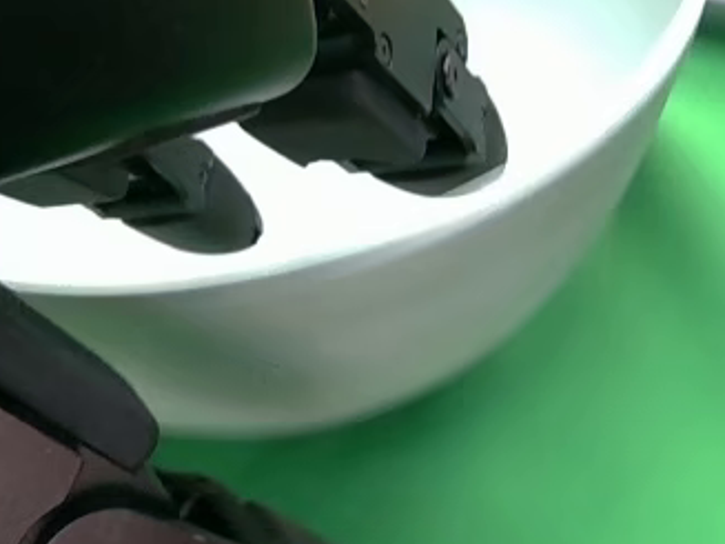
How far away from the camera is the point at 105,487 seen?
0.340 ft

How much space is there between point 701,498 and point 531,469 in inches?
1.55

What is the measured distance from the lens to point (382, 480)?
0.700ft

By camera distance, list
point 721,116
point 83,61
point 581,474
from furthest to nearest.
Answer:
point 721,116 > point 581,474 > point 83,61

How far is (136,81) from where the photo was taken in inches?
3.23

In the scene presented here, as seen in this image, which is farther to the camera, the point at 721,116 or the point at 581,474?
the point at 721,116

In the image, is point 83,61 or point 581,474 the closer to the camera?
point 83,61

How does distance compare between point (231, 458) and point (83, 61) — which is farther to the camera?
point (231, 458)

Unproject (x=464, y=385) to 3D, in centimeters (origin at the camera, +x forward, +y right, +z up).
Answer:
(22.9, 2.7, -3.0)

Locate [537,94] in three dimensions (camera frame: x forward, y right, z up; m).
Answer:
(0.284, 0.056, 0.057)

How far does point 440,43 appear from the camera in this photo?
170 mm

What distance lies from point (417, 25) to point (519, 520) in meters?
0.114

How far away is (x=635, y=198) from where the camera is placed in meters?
0.268

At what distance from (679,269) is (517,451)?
0.075 meters

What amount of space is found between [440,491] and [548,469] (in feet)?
0.088

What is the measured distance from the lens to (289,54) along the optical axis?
0.099 m

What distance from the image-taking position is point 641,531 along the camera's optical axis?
197 mm

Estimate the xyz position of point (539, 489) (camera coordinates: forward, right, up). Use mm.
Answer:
(207, 42, -52)

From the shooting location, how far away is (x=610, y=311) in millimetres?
241

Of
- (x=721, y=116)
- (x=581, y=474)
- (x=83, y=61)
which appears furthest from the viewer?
(x=721, y=116)

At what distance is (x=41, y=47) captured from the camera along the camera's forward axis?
7.4 cm

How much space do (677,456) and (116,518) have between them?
0.496 feet

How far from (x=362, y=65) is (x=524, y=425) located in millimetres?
110
